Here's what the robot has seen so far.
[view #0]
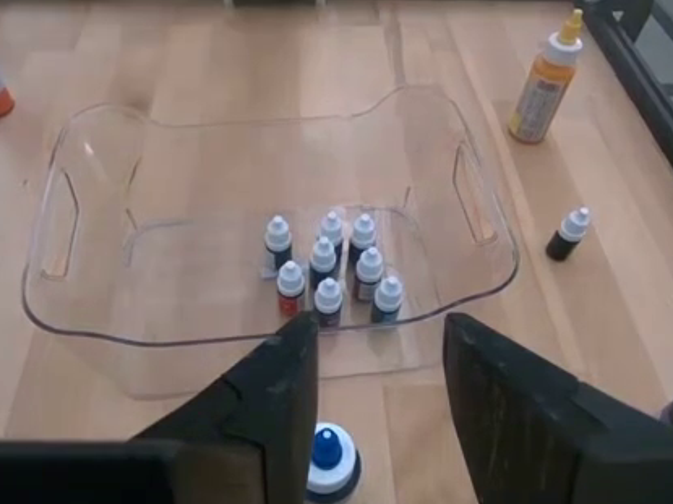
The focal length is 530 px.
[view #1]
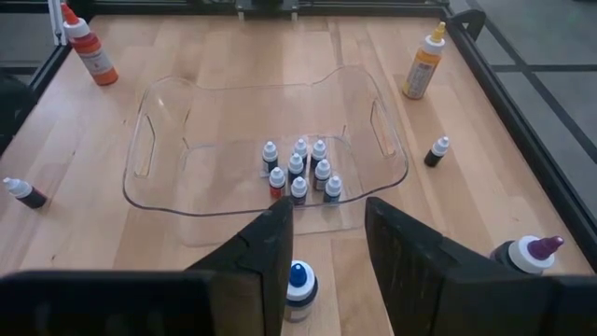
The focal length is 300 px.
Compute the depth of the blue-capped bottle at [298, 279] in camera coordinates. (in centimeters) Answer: That's 23.1 centimetres.
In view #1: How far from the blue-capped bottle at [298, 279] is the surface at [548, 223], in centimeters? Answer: I get 33.9 centimetres.
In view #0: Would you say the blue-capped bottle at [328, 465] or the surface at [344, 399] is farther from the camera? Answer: The surface at [344, 399] sits farther back.
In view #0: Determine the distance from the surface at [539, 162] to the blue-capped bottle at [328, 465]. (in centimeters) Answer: Just about 36.5 centimetres.
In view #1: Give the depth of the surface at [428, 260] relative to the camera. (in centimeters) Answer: Maybe 6.3 centimetres.
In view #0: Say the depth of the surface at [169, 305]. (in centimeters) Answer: The depth is 37.3 centimetres.
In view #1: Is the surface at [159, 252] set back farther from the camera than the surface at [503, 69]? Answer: no
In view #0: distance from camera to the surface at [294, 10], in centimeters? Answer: Roughly 63.1 centimetres from the viewpoint.
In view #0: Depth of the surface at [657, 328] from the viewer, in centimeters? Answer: Around 38.5 centimetres.
